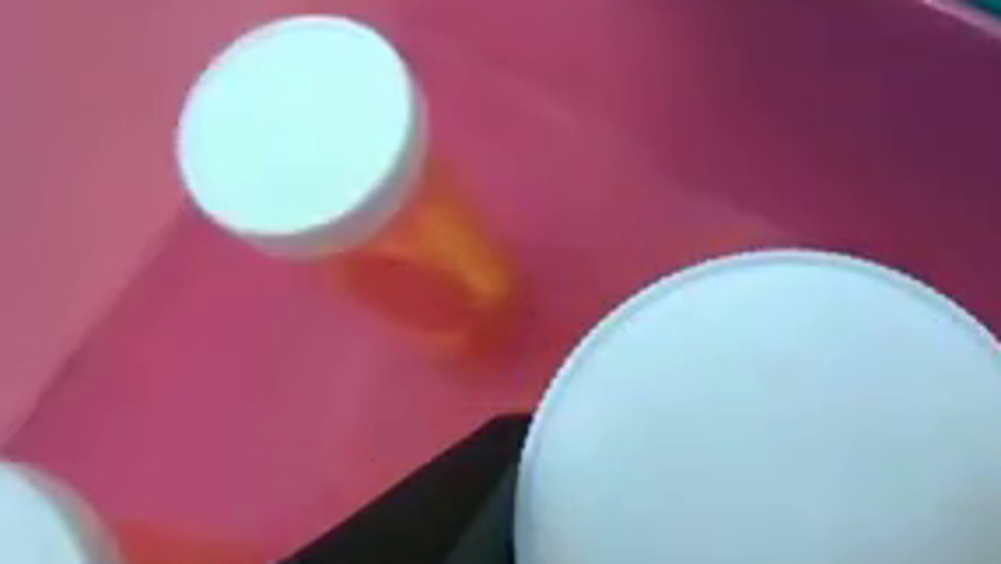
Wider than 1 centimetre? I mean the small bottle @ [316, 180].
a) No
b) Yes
b) Yes
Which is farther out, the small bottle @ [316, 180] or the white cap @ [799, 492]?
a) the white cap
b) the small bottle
b) the small bottle
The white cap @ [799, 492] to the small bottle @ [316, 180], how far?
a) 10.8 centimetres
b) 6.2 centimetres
b) 6.2 centimetres
